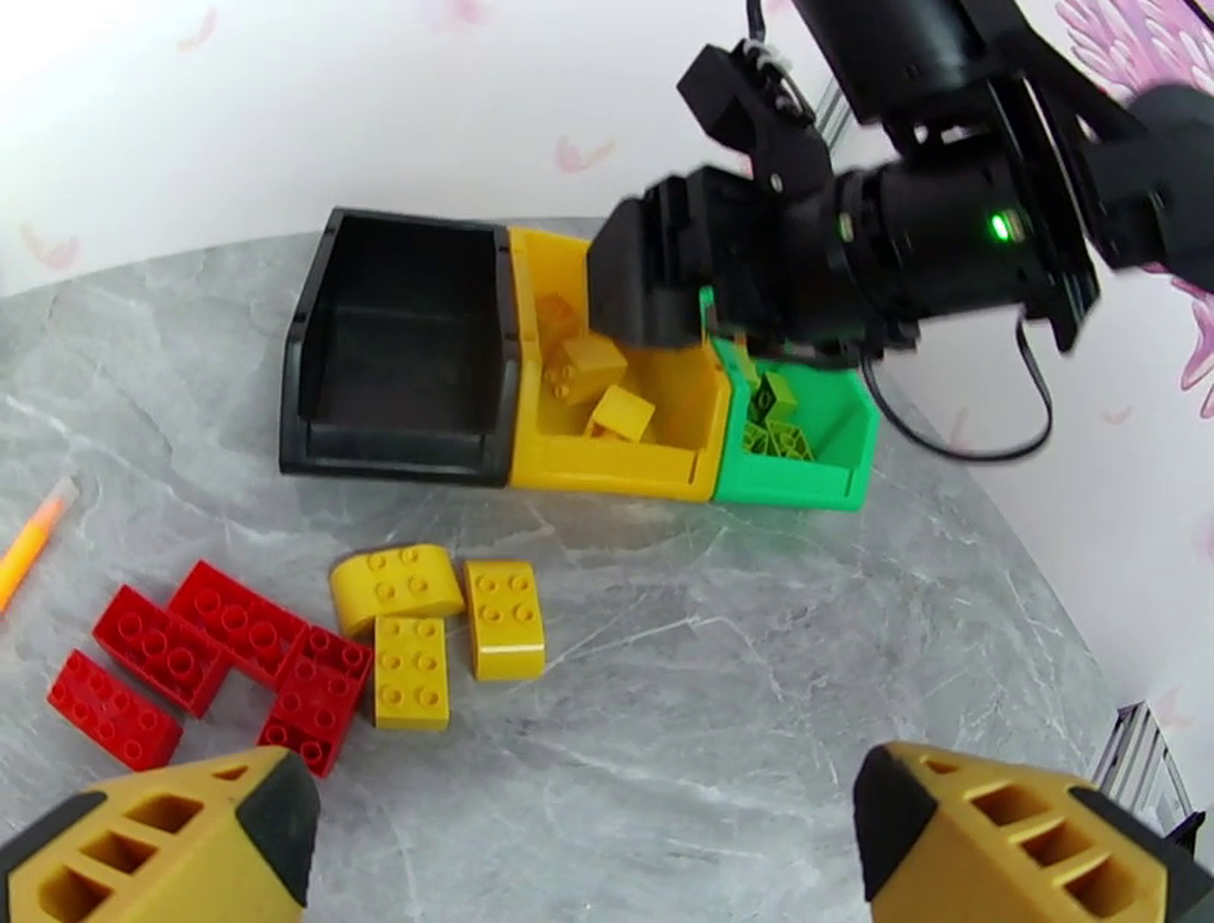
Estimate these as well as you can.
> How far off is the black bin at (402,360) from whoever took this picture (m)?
Roughly 0.402 metres.
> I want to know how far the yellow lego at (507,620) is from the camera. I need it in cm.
Roughly 29.1 centimetres.
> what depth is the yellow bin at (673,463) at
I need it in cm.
Roughly 35.8 centimetres.
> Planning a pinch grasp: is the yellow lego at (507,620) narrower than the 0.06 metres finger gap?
Yes.
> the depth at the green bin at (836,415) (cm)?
Roughly 42.3 centimetres.
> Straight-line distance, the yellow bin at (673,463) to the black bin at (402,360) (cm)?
Roughly 18.7 centimetres.
